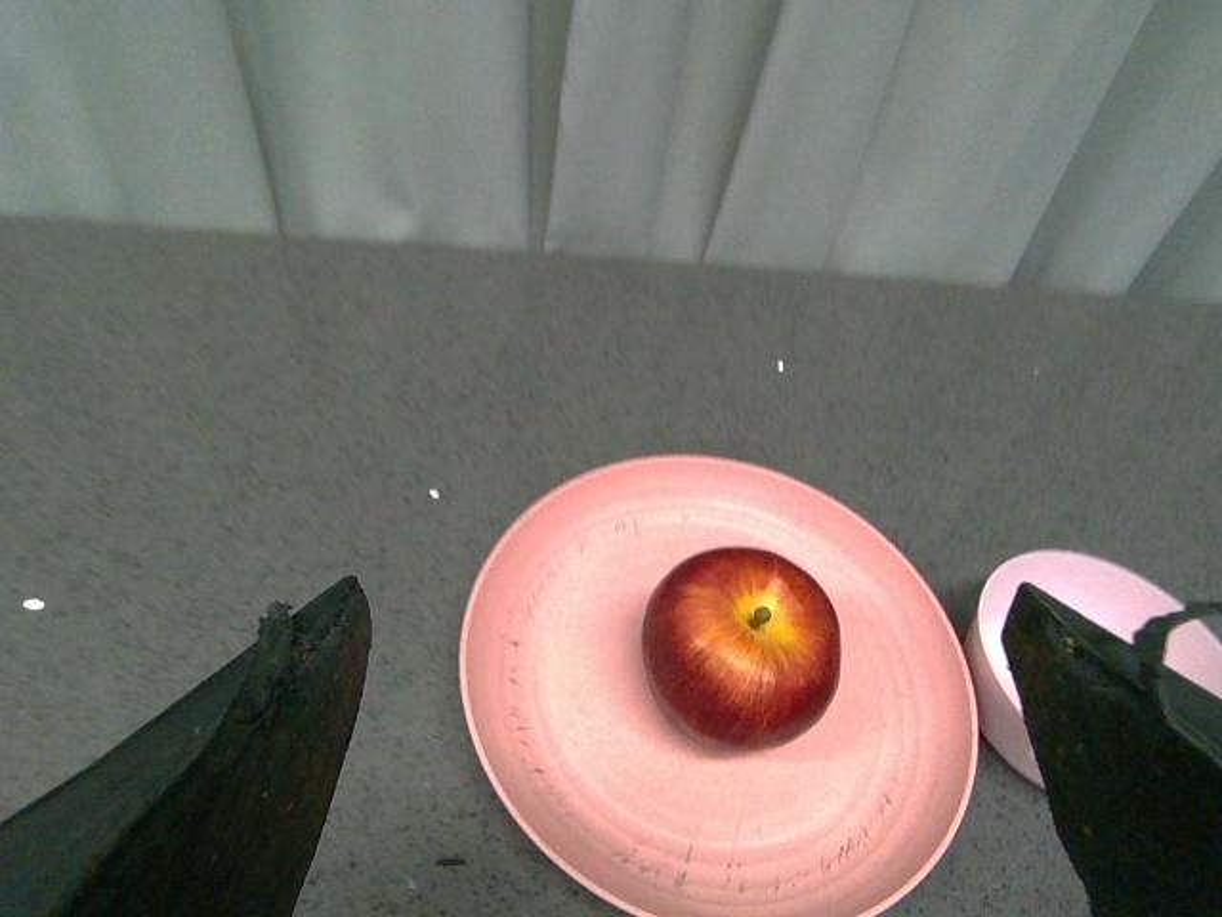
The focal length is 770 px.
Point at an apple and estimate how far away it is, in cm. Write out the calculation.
Location: (739, 631)
Opposite edges: (740, 547), (740, 749)
Size in pixels = 749 − 547 = 202 px
Physical size ≈ 7.8 cm
Depth = focal length × physical size / size in pixels = 770 × 7.8 / 202 = 29.7 cm
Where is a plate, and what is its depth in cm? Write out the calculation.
Location: (829, 822)
Opposite edges: (461, 686), (970, 686)
Size in pixels = 970 − 461 = 509 px
Physical size ≈ 22.2 cm
Depth = focal length × physical size / size in pixels = 770 × 22.2 / 509 = 33.6 cm
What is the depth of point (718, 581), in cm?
29.8
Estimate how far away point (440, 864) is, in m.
0.289
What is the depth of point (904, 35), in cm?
48.9
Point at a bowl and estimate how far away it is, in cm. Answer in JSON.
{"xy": [1096, 587], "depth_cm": 37.4}
